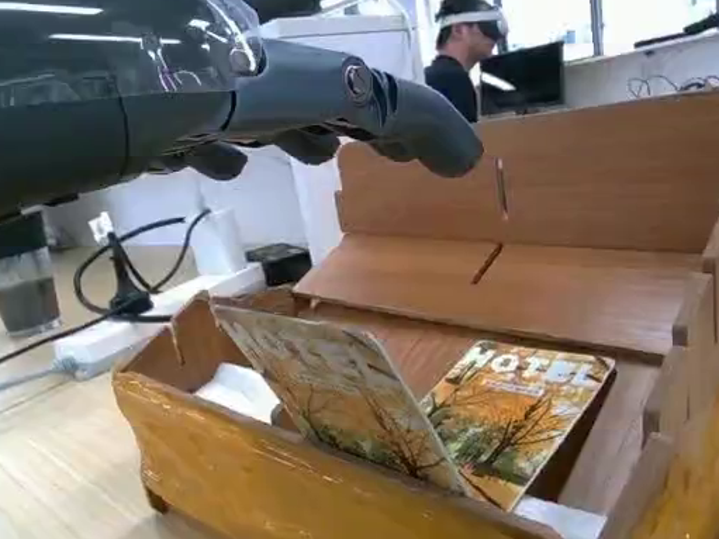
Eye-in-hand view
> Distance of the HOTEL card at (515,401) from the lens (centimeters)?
19.6 centimeters.
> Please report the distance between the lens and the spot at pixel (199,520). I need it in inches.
9.3 inches or so.
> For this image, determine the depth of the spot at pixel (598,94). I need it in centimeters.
It's roughly 233.4 centimeters from the lens.
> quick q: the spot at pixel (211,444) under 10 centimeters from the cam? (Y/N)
N
